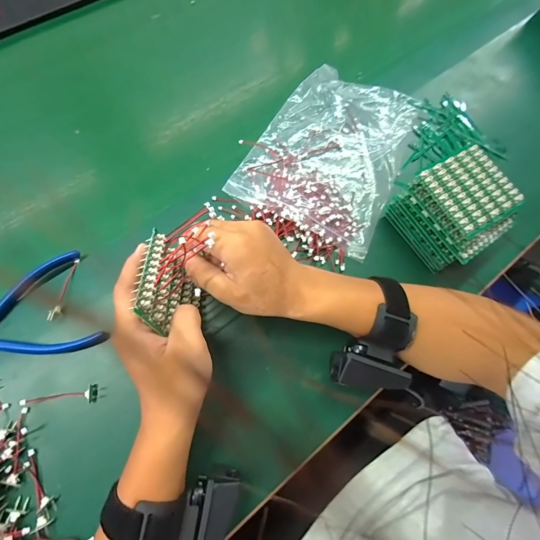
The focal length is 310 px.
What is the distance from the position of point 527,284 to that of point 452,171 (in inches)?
24.06

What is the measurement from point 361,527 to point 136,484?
1.077ft

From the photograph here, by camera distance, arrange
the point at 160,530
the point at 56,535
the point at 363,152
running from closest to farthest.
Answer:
the point at 160,530 → the point at 56,535 → the point at 363,152

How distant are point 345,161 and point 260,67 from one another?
42.0 cm

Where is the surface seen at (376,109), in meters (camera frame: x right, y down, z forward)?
(0.143, -0.215, 0.413)

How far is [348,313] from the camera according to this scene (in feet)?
0.868

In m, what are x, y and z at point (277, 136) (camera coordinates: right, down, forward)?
(0.009, -0.169, 0.388)

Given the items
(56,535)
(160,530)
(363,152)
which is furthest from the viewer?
(363,152)

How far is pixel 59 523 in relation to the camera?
262 millimetres

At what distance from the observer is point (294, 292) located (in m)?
0.258

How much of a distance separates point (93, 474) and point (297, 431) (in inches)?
7.36

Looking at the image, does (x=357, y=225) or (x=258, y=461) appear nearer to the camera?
(x=258, y=461)

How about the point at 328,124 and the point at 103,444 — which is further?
the point at 328,124

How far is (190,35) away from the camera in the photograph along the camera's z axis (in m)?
0.600

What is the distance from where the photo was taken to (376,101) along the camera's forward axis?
41.3 cm

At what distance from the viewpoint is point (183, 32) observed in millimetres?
595

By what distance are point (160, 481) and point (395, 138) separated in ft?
1.443

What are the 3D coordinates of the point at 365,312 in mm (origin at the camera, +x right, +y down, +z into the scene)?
(82, 36, 266)

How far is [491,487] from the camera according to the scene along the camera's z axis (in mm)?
405

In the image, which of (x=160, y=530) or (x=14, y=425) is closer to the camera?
(x=160, y=530)

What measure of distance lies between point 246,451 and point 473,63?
588 millimetres

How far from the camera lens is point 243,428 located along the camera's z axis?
0.295 m

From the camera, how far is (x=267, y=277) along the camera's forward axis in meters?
0.248
